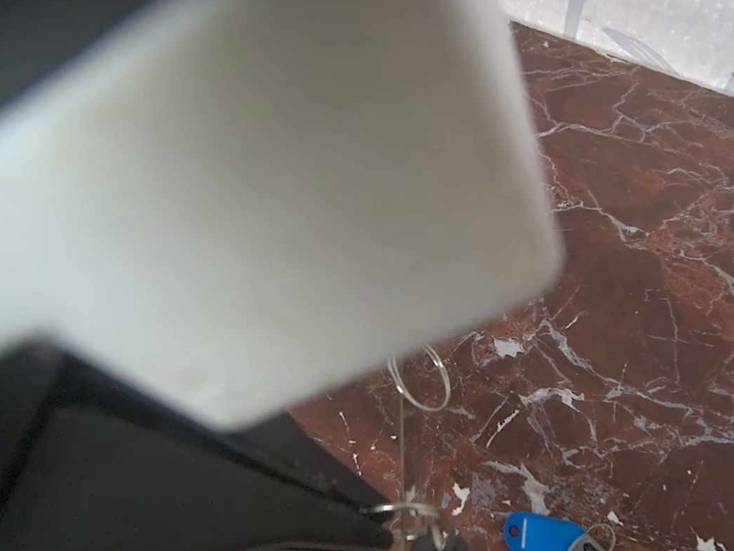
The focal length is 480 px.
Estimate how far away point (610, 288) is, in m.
0.367
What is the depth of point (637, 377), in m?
0.324
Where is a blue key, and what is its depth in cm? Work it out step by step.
Location: (541, 537)
Edges: (504, 529), (570, 545)
Apparent size = sqrt((570 - 504)^2 + (545 - 529)^2) = 68 px
Physical size ≈ 3.7 cm
Depth = focal length * physical size / apparent size = 480 * 3.7 / 68 = 26.1 cm
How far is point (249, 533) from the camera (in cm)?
8.2
